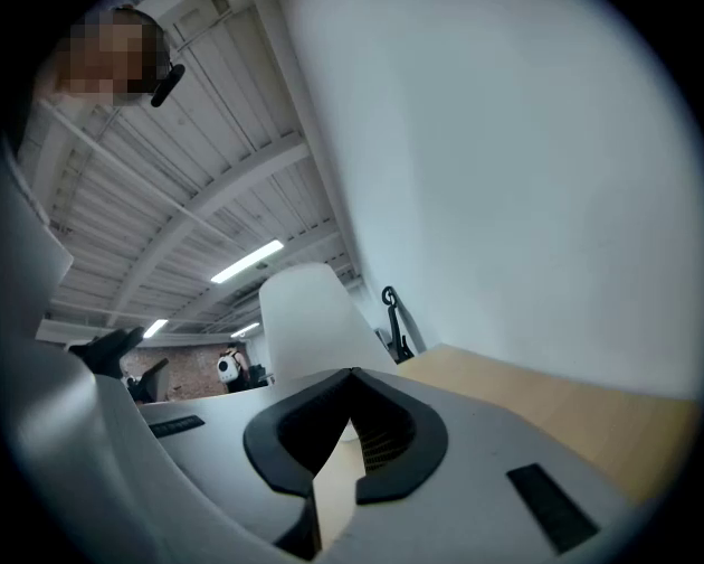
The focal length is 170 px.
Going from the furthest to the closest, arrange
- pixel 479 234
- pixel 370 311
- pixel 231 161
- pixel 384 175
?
pixel 370 311
pixel 231 161
pixel 384 175
pixel 479 234

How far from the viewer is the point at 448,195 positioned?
38.3 centimetres

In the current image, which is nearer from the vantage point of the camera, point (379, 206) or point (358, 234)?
point (379, 206)

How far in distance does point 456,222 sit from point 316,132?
5.236ft

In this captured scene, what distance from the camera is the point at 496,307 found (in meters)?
0.381

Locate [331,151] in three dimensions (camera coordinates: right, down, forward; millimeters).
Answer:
(-185, -1179, 1313)

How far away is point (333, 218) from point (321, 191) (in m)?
0.793

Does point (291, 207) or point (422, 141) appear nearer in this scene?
point (422, 141)

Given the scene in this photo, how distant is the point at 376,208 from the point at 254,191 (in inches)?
74.88

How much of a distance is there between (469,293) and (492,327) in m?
0.129

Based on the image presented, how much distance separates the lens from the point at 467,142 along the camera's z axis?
239 millimetres

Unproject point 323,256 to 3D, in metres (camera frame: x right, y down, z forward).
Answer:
(-0.795, -0.703, 4.663)

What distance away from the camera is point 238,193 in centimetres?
154.0

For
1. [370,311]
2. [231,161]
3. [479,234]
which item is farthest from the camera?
[370,311]

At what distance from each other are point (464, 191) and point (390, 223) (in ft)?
2.020

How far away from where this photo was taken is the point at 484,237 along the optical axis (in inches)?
13.15

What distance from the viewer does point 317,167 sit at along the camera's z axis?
1.623 m

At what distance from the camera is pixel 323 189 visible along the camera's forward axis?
8.214ft

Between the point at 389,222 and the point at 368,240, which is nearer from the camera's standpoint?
the point at 389,222

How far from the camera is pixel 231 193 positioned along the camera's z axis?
1.501 metres

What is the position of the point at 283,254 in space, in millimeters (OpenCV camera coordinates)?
(-1378, -553, 3243)

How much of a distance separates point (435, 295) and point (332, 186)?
1845mm

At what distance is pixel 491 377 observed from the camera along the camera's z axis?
37.7 cm
